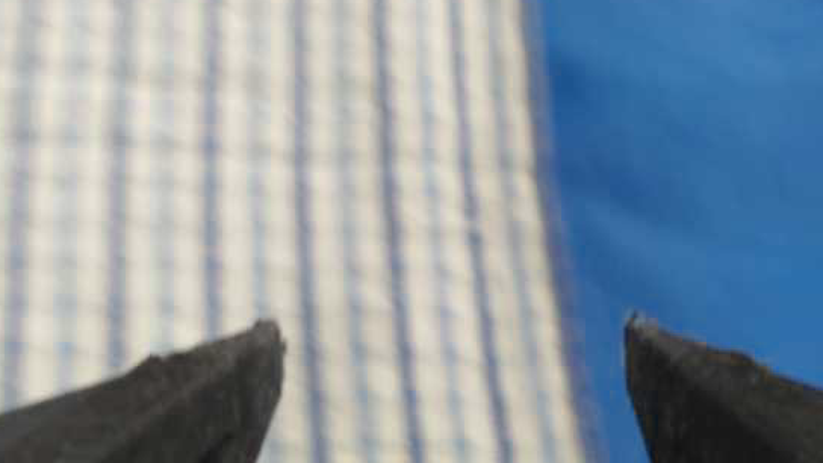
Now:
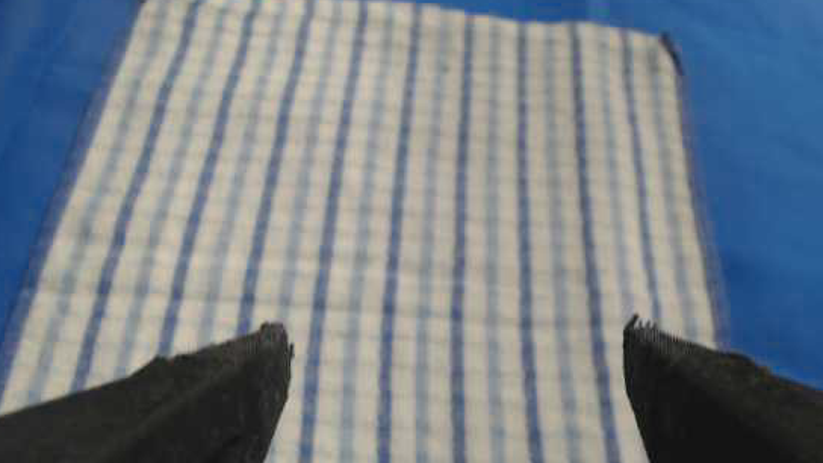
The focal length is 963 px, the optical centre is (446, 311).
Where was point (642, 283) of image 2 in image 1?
[460, 117]
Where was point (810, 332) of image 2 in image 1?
[657, 179]
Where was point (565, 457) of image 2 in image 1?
[350, 364]
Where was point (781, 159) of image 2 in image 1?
out of view
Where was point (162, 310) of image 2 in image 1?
out of view
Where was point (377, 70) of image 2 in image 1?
out of view
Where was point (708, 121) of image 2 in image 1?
out of view
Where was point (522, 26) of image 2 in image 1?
out of view
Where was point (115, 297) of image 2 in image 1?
out of view
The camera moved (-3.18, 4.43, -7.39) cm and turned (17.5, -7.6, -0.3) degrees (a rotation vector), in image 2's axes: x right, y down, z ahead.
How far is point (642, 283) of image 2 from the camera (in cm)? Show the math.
Match in image 1: (460, 117)
Lens distortion: small
Without the rotation = (460, 117) rotated by (-17.5, 7.6, 0.3) degrees = (589, 414)
Disparity in y = 414 - 283 = 131 px
Pixels from centre = 414 - 311 = 103 px
Depth = (focal length × move down - pixels from centre × move ahead) / disparity = (963 × 4.43 - 103 × (-7.39)) / 131 = (4266.09 - (-761.17)) / 131 = 5027.26 / 131 = 38.4 cm
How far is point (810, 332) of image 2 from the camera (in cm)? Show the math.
Match in image 1: (657, 179)
Lens distortion: small
Without the rotation = (657, 179) rotated by (-17.5, 7.6, 0.3) degrees = (798, 478)
Disparity in y = 478 - 332 = 146 px
Pixels from centre = 478 - 311 = 167 px
Depth = (focal length × move down - pixels from centre × move ahead) / disparity = (963 × 4.43 - 167 × (-7.39)) / 146 = (4266.09 - (-1234.13)) / 146 = 5500.22 / 146 = 37.7 cm
